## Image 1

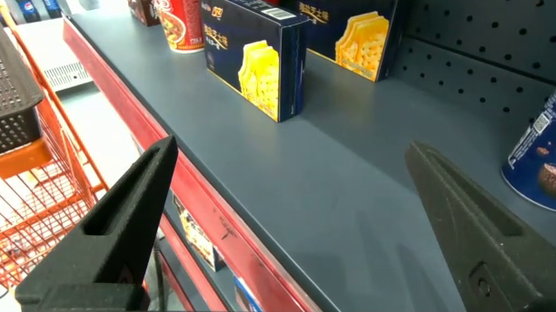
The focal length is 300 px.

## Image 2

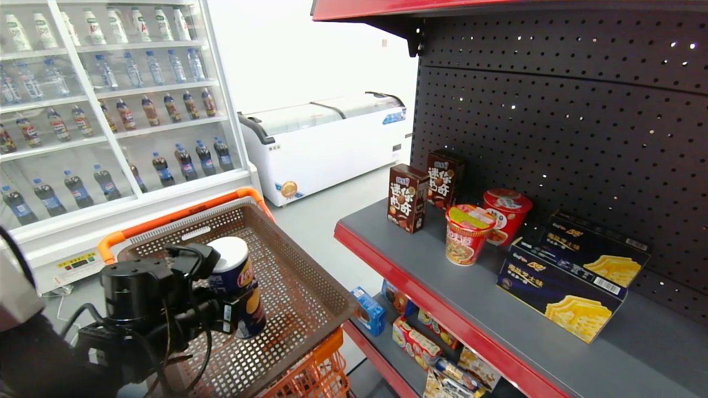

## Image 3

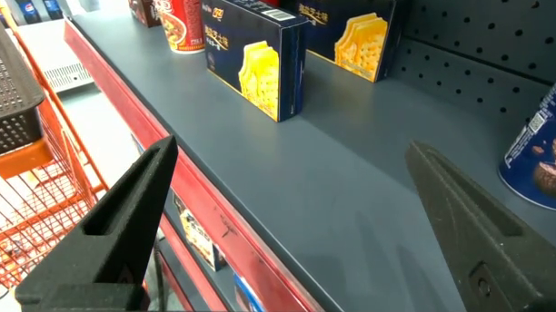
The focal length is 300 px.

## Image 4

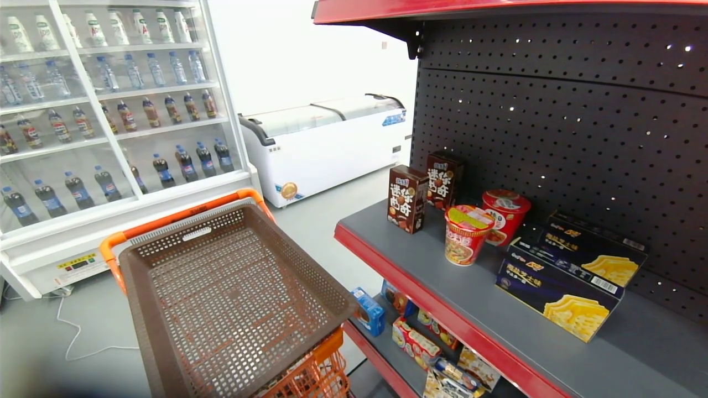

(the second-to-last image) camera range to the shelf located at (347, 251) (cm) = 24.0
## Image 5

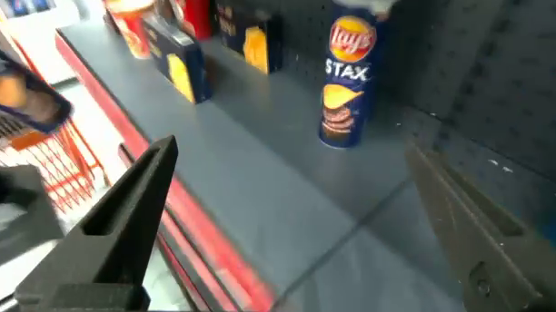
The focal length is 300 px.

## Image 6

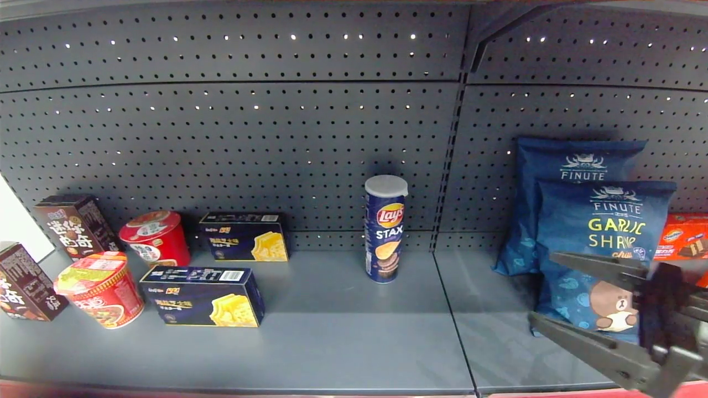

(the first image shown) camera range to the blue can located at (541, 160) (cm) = 25.5
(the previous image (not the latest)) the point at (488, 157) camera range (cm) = 38.6
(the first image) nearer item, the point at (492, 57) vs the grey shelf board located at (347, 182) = grey shelf board located at (347, 182)
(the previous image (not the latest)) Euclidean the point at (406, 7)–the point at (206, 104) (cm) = 33.8
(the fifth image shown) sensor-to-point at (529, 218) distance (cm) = 38.2
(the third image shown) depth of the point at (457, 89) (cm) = 38.5
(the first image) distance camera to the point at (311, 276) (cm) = 22.4
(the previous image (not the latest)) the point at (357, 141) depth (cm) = 44.7
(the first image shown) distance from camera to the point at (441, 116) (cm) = 36.4
